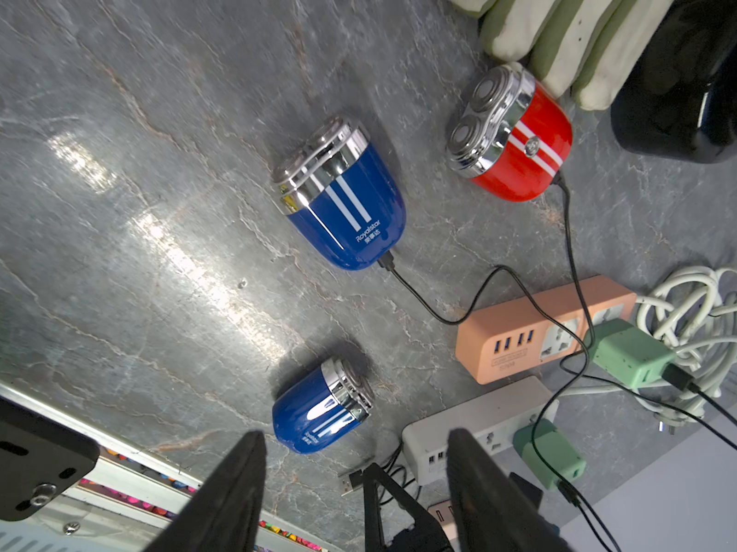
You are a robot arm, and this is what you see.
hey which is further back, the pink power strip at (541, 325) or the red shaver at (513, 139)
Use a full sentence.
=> Between the pink power strip at (541, 325) and the red shaver at (513, 139), the greater distance from the camera belongs to the pink power strip.
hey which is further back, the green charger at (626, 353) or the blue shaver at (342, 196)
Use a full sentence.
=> Between the green charger at (626, 353) and the blue shaver at (342, 196), the greater distance from the camera belongs to the green charger.
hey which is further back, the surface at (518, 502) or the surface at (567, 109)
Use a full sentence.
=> Between the surface at (518, 502) and the surface at (567, 109), the greater distance from the camera belongs to the surface at (567, 109).
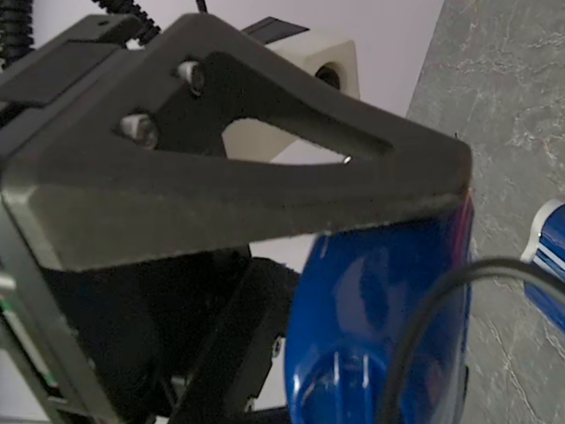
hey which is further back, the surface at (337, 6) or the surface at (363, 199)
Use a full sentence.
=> Between the surface at (337, 6) and the surface at (363, 199), the greater distance from the camera belongs to the surface at (337, 6).
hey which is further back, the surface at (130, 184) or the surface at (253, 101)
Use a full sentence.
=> Between the surface at (130, 184) and the surface at (253, 101), the greater distance from the camera belongs to the surface at (253, 101).
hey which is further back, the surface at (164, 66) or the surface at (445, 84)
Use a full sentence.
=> Between the surface at (164, 66) and the surface at (445, 84), the greater distance from the camera belongs to the surface at (445, 84).
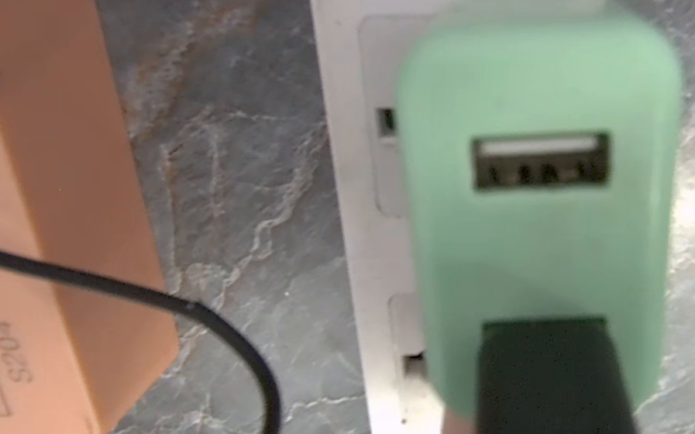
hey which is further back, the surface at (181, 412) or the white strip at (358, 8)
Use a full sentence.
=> Between the surface at (181, 412) and the white strip at (358, 8), the greater distance from the camera belongs to the surface at (181, 412).
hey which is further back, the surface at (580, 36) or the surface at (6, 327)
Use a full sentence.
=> Between the surface at (580, 36) and the surface at (6, 327), the greater distance from the camera belongs to the surface at (6, 327).
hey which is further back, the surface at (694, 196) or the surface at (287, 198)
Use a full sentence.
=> Between the surface at (694, 196) and the surface at (287, 198), the greater distance from the camera belongs to the surface at (287, 198).
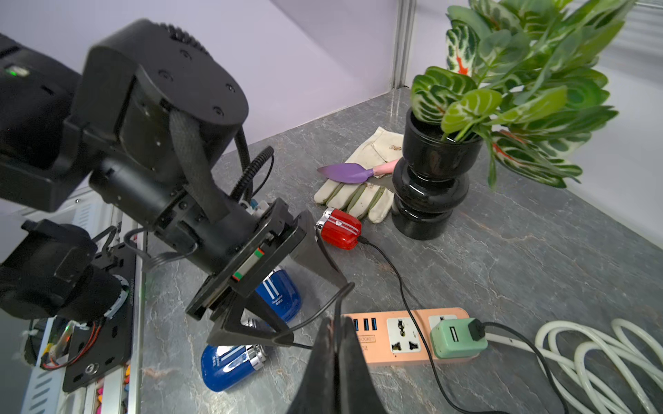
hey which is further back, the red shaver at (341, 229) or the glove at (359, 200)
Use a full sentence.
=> Between the red shaver at (341, 229) and the glove at (359, 200), the greater distance from the camera belongs to the glove.
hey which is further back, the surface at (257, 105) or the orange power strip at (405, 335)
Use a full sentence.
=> Between the surface at (257, 105) and the orange power strip at (405, 335), the greater distance from the camera belongs to the surface at (257, 105).
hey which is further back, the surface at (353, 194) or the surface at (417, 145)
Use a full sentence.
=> Between the surface at (353, 194) and the surface at (417, 145), the greater distance from the camera belongs to the surface at (353, 194).
